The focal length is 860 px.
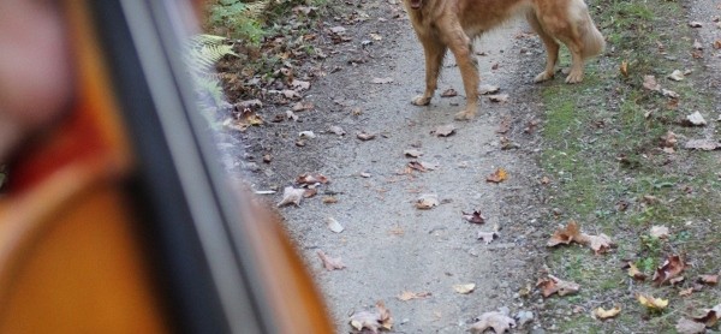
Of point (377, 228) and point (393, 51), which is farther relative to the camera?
point (393, 51)

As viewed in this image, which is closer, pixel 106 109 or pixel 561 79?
pixel 106 109

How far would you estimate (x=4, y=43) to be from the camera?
1.90ft

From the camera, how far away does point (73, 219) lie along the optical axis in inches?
23.0

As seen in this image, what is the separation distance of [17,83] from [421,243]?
5618mm

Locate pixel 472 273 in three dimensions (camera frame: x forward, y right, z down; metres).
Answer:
(5.63, 0.74, 0.70)

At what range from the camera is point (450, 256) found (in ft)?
19.3

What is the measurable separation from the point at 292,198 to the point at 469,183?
57.0 inches

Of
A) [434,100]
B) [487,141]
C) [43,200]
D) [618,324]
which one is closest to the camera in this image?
[43,200]

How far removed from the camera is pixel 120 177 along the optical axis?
0.60 m

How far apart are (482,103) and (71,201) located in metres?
8.52

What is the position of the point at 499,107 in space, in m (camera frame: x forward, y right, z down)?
(8.77, 1.42, -0.61)

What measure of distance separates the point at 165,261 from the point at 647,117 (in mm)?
7284

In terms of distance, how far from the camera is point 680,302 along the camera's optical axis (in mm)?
4828

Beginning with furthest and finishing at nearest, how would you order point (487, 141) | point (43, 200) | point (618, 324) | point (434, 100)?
point (434, 100) → point (487, 141) → point (618, 324) → point (43, 200)

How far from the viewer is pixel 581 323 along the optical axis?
15.9 feet

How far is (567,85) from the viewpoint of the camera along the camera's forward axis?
29.4 ft

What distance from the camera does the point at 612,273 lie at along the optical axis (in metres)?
5.25

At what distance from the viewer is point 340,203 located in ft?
22.4

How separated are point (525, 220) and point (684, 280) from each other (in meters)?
1.39

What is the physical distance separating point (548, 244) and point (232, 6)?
4458mm

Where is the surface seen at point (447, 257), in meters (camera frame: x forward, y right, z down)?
(5.87, 0.60, 0.62)

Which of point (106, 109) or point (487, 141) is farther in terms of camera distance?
point (487, 141)
